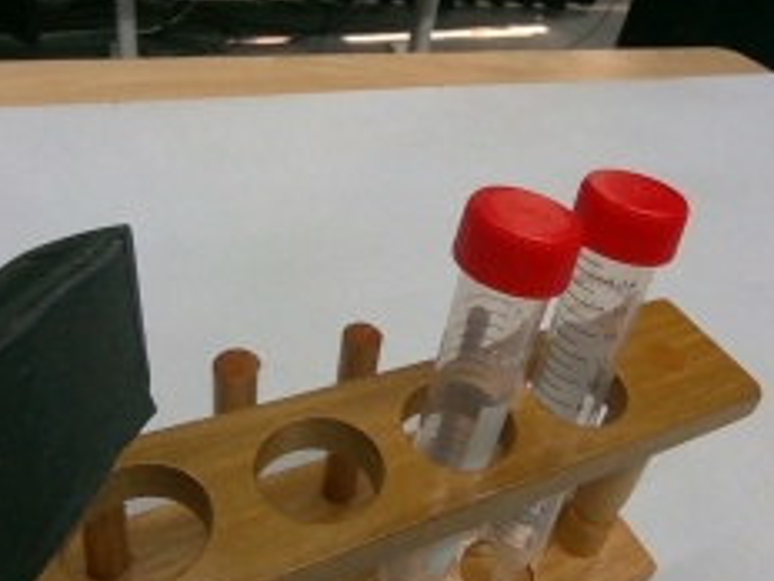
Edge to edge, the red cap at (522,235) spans 0.8 in.
